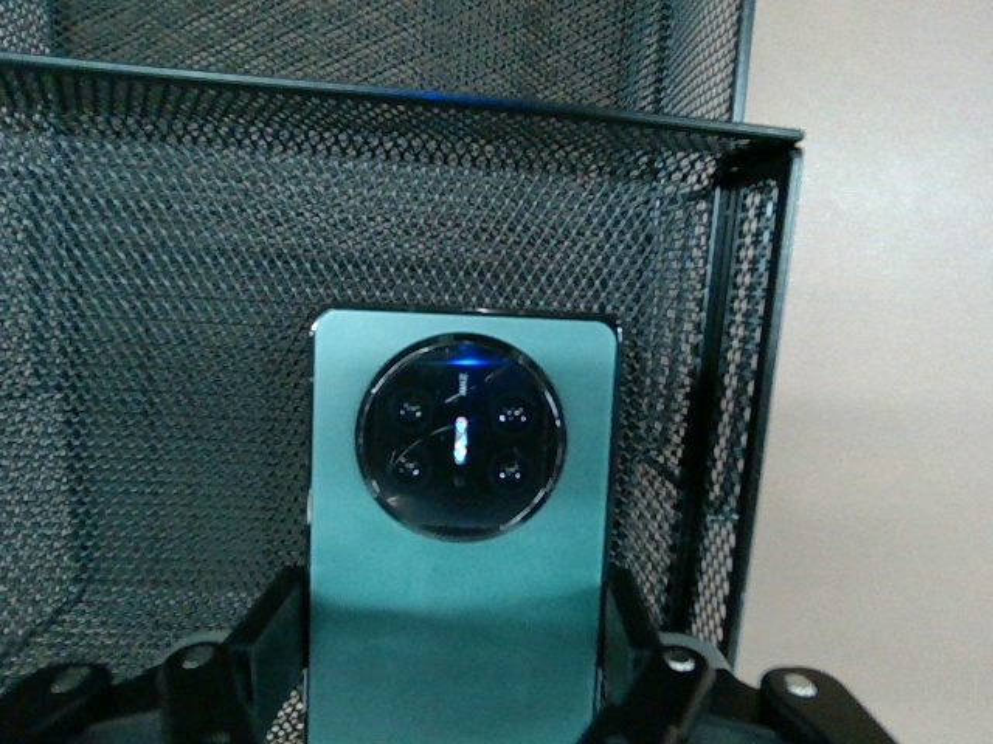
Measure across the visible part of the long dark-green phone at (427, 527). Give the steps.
Physical size ≈ 6.8 cm
Edges: (310, 525), (605, 531)
Apparent size = sqrt((605 - 310)^2 + (531 - 525)^2) = 295 px
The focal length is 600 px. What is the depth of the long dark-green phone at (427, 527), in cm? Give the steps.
Distance from the camera = focal length * physical size / apparent size = 600 * 6.8 / 295 = 13.8 cm
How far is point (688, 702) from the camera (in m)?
0.099
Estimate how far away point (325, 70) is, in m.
0.253
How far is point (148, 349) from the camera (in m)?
0.261
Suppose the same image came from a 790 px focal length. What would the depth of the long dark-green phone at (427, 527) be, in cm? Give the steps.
Distance from the camera = focal length * physical size / apparent size = 790 * 6.8 / 295 = 18.2 cm
